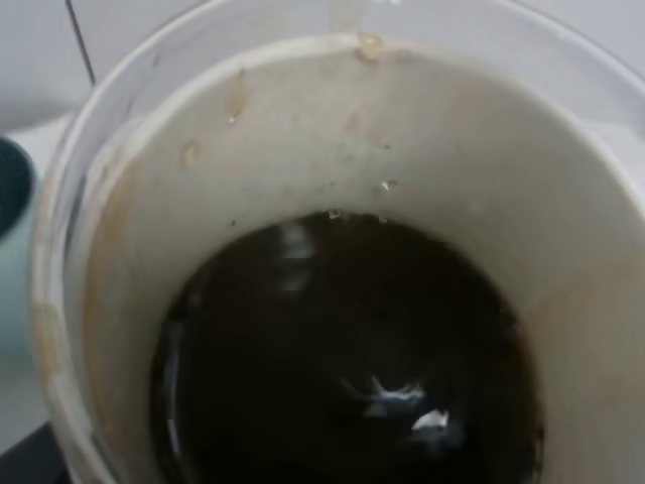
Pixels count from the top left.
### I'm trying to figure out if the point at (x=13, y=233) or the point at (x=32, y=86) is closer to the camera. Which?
The point at (x=13, y=233).

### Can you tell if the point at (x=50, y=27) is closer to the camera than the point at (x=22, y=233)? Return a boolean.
False

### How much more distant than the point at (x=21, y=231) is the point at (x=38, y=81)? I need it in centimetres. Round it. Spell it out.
Seventeen centimetres.

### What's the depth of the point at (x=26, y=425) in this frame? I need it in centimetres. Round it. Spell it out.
Twenty-seven centimetres.

